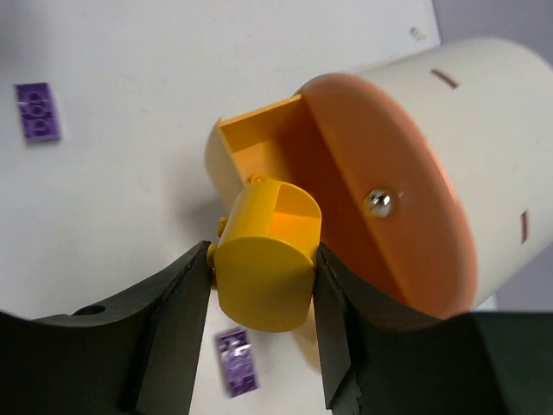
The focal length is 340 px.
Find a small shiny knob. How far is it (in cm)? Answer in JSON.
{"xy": [378, 202], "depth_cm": 22.8}
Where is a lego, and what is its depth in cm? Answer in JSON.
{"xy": [37, 111], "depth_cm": 35.7}
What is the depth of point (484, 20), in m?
0.52
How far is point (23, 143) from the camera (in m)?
0.36
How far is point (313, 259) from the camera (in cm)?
12.4
